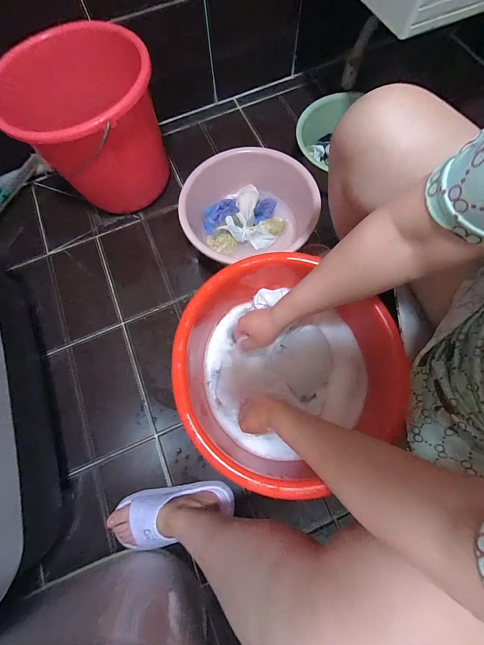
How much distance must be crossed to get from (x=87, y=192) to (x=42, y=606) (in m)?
0.90

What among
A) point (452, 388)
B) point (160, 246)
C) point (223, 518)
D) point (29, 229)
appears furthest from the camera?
point (29, 229)

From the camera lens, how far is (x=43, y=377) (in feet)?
2.33

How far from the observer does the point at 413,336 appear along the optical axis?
447 millimetres

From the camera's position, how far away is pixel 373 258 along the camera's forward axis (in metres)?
0.33

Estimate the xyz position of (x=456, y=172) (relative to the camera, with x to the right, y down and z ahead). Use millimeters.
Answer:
(183, -130, 235)

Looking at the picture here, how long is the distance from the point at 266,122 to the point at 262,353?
973mm

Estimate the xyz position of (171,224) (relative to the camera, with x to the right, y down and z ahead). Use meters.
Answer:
(-0.223, -0.312, 0.860)

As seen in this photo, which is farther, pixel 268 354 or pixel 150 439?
pixel 150 439

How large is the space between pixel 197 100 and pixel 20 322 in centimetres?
98.7

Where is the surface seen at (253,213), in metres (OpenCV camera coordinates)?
(0.031, -0.315, 0.789)

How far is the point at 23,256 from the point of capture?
909 millimetres

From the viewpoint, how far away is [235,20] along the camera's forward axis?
0.96m

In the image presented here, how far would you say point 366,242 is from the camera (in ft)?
1.07

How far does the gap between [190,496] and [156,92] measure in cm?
124.3

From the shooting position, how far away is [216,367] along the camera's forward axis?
0.56 meters

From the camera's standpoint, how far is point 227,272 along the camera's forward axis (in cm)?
46.2

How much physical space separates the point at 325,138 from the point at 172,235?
22.56 inches

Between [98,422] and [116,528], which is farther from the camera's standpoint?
[98,422]

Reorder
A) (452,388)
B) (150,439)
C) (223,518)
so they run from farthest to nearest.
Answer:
1. (150,439)
2. (223,518)
3. (452,388)

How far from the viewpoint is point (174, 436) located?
688 millimetres

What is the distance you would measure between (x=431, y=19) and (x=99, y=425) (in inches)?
44.75

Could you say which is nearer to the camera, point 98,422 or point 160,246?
point 98,422
